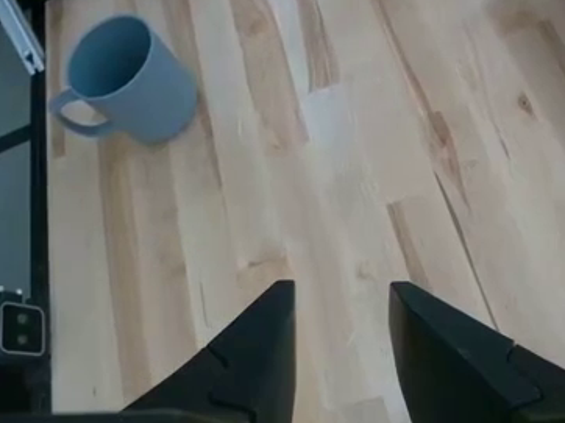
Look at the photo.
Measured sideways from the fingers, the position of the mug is 14.1 cm to the left.
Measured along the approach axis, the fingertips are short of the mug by 34.6 cm.
